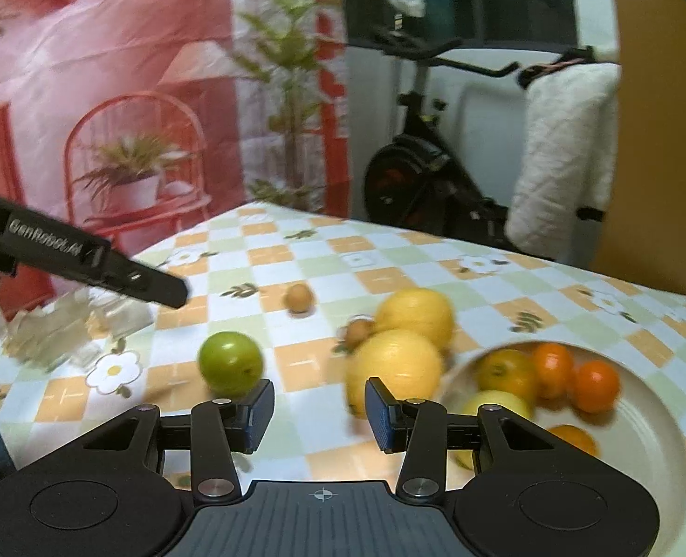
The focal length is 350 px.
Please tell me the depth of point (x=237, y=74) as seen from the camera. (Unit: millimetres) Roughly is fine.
847 mm.
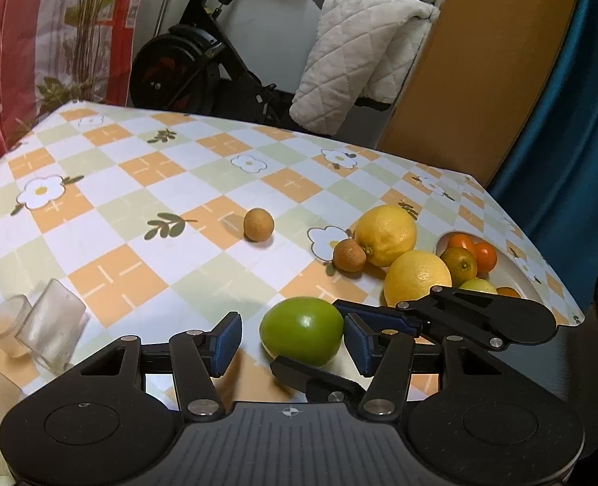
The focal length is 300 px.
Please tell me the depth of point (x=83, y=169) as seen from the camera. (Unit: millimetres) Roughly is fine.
247 mm.
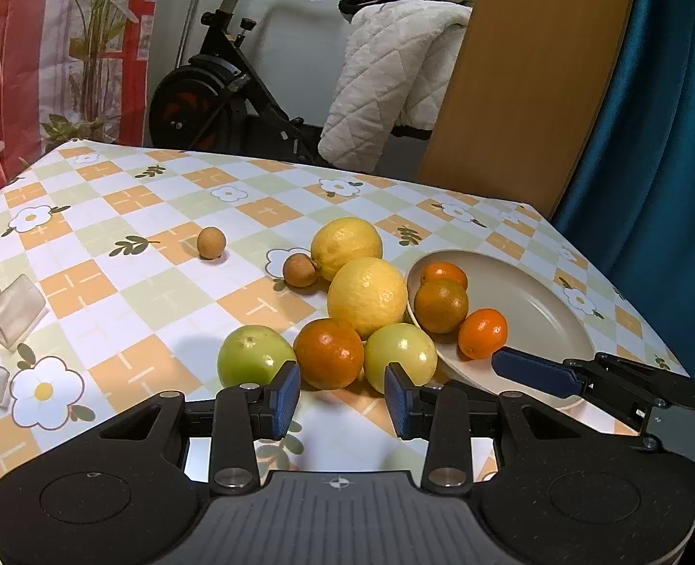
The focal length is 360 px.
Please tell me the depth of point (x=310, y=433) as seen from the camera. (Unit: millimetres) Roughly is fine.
197 mm.
